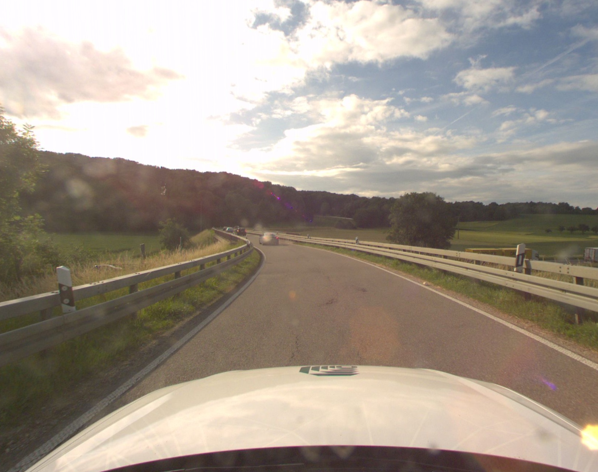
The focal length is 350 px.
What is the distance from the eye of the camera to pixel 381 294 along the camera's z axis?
27.4 ft

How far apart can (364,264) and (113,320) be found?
12245mm

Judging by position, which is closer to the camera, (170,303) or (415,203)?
(170,303)

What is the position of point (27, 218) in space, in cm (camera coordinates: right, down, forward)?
(-875, -56, 1220)

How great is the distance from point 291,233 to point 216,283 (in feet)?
130

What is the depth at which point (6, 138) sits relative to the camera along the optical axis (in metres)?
9.87

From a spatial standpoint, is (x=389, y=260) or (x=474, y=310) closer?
(x=474, y=310)

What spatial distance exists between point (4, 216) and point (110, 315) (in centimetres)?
911

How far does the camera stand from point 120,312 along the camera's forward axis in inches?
211

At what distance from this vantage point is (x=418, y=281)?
1046cm

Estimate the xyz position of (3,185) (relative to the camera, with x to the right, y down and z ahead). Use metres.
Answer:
(-8.22, -1.41, 10.53)

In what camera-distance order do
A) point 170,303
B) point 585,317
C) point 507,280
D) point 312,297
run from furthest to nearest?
point 312,297 > point 170,303 > point 507,280 > point 585,317

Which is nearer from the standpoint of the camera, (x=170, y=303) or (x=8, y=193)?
(x=170, y=303)

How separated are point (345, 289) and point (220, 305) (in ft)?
10.8

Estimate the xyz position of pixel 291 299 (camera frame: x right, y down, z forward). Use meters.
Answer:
(-0.12, 1.48, 8.42)

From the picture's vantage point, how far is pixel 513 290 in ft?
21.8

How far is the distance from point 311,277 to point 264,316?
18.8 ft

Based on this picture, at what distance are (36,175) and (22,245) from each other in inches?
108

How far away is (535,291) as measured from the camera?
5613mm

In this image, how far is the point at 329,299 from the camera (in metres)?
8.13

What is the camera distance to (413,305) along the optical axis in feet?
22.8

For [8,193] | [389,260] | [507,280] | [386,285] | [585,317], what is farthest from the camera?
[389,260]

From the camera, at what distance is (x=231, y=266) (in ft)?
41.6
